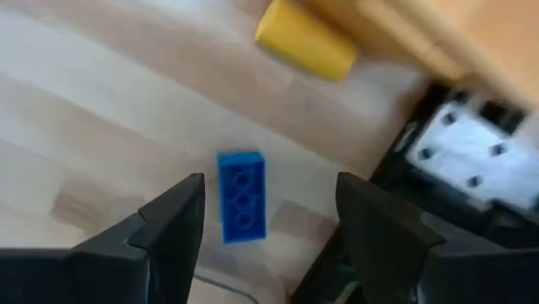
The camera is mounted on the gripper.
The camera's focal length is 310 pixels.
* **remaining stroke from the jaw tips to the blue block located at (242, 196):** 9.9 centimeters.
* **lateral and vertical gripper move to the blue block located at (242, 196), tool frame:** Left: 0.9 centimeters; down: 6.6 centimeters.
